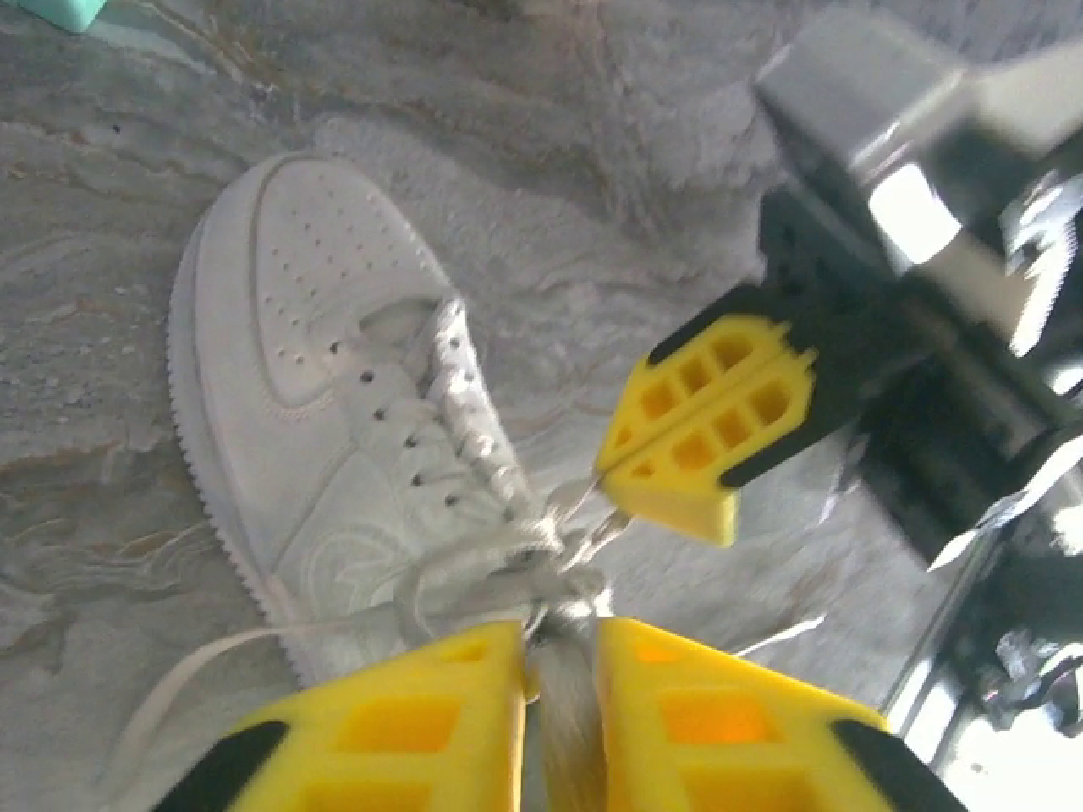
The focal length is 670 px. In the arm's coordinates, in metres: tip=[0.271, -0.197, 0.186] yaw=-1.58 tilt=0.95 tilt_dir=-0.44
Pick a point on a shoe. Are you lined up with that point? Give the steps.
Shoe: at (347, 449)
Going straight down, the gripper lands at: (312, 668)
Offset right in the picture: about -0.011 m (measured parallel to the ground, though from here the point appears right of the landing spot)
Offset up in the picture: about 0.061 m
Picture right, in the arm's axes = (cos(yaw), sin(yaw)) = (cos(-1.58), sin(-1.58)) = (-0.009, -1.000)
Picture up, in the arm's axes = (-sin(yaw), cos(yaw)) = (1.000, -0.009)
Move = offset right * picture right + offset up * picture up = -0.011 * (-0.009, -1.000) + 0.061 * (1.000, -0.009) = (0.061, 0.010) m
New position = tip + move = (0.271, -0.197) + (0.061, 0.010) = (0.332, -0.187) m
Length of the move = sqrt(0.061^2 + 0.010^2) = 0.062 m
Lined up (within 0.02 m)? 0.062 >= 0.02, so no
